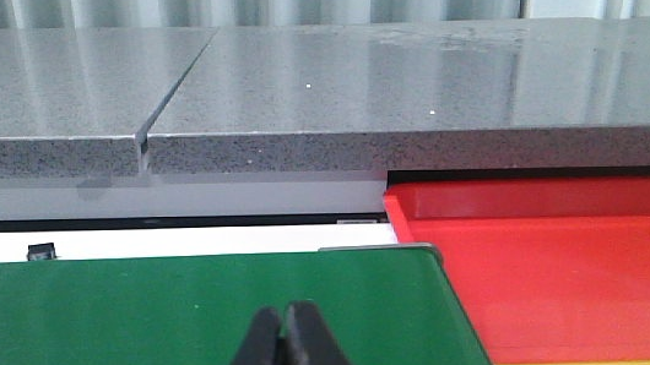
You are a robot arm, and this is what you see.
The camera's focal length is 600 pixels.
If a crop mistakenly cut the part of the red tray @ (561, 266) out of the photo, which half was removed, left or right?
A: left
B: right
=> B: right
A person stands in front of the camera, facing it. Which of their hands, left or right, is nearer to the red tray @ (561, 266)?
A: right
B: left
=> B: left
